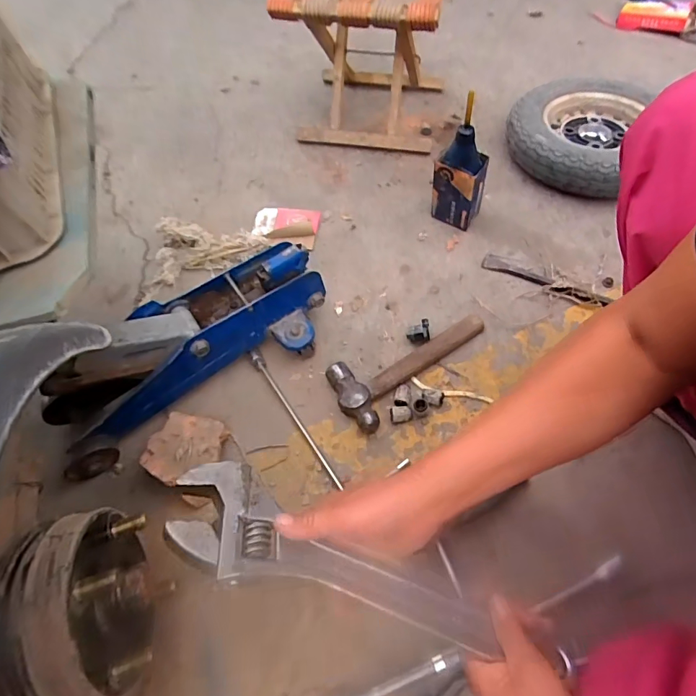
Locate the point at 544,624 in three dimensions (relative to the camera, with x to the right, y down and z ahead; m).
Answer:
(0.173, 0.237, 0.412)

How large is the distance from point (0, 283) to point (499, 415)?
459 mm

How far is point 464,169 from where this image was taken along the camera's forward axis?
684mm

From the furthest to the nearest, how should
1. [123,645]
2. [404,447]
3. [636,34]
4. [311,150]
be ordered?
1. [636,34]
2. [311,150]
3. [404,447]
4. [123,645]

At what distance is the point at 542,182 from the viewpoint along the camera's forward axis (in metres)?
0.788

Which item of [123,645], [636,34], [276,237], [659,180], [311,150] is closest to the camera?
[659,180]

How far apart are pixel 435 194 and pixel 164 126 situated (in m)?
0.790

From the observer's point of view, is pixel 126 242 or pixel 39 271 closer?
pixel 39 271

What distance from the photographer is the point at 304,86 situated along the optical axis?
1.114m

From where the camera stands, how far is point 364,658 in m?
0.513

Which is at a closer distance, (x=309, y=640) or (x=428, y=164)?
(x=309, y=640)

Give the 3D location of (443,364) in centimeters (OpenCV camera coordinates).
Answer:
(14.3, 2.1, 66.7)

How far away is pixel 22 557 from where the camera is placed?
36.6cm

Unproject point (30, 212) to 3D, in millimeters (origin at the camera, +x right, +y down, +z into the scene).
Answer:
(-289, -127, 425)

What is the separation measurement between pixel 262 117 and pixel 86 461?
838mm

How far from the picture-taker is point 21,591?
34.9cm

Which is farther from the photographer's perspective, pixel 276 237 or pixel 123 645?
pixel 276 237

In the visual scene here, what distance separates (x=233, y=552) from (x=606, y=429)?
1.015ft

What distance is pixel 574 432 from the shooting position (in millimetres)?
366

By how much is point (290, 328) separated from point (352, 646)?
1.255 feet

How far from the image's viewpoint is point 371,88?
103.7cm

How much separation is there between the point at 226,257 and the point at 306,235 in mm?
145

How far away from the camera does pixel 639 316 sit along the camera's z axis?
321mm
